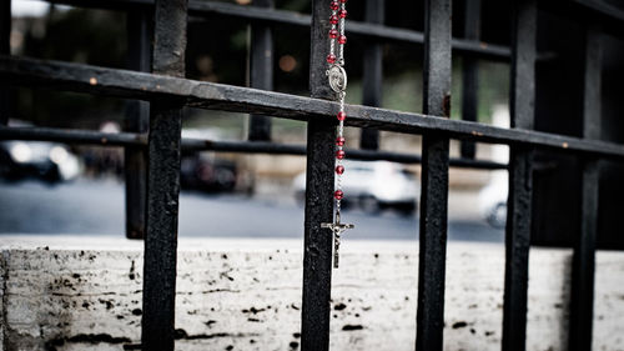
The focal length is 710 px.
Q1. Do you think the fence post seen at (x=136, y=126) or the crucifix seen at (x=337, y=235) is closer to the camera?
A1. the crucifix

Q2. Is the fence post seen at (x=136, y=126)'s width under 46 millimeters? Yes or no?
A2. yes

Q3. Tell me how wide the crucifix seen at (x=337, y=235) is.
A3. 25 millimeters

Q4. What is the distance between the fence post seen at (x=136, y=126) and the crucifix seen at (x=337, y=235), measured point to point?
A4. 340 millimeters

Q5. The length of the crucifix seen at (x=337, y=235) is what?
A5. 45 millimeters

